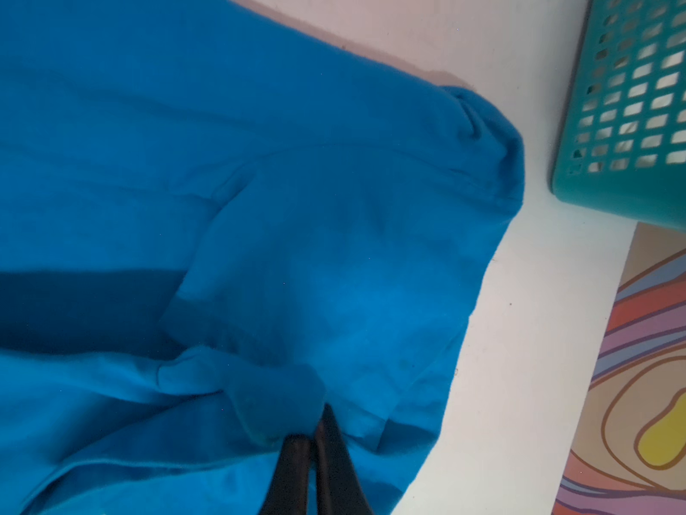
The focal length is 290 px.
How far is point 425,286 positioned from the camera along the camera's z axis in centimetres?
17.4

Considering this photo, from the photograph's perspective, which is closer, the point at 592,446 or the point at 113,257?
the point at 113,257

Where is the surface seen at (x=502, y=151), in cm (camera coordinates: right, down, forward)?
(9.6, -6.1, 19.0)

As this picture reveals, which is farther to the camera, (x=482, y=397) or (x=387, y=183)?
(x=482, y=397)

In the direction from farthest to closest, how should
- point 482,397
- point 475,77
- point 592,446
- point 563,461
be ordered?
point 592,446 > point 563,461 > point 482,397 > point 475,77

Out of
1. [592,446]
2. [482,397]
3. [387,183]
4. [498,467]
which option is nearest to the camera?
[387,183]

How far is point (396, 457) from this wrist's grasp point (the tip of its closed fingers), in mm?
125

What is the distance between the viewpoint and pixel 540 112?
234 millimetres

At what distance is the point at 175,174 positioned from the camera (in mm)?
120

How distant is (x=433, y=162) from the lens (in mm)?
174

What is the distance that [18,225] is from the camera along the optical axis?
0.331ft

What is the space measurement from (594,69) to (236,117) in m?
0.252

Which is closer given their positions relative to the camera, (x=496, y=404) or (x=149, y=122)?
(x=149, y=122)

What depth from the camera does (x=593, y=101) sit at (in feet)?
0.735

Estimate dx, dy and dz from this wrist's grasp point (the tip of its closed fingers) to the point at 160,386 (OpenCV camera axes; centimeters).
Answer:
(-6.5, 0.1, 1.9)

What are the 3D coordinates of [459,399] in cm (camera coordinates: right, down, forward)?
(9.6, 11.1, 25.6)

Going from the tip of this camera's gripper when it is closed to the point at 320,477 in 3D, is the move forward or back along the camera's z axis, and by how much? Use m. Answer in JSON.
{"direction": "back", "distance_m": 0.025}

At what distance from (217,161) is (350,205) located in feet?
0.223

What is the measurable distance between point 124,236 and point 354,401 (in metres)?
0.153

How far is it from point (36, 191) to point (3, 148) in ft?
0.056

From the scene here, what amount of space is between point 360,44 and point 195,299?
15.3 cm

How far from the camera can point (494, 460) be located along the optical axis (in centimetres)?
29.7

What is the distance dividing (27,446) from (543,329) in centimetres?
36.4

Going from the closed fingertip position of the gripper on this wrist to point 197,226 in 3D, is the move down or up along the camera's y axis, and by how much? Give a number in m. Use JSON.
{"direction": "up", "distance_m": 0.064}

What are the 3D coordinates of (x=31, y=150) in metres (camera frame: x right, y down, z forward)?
(-0.122, -0.039, 0.099)

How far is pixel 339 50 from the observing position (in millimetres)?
140

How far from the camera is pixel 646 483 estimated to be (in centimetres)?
36.7
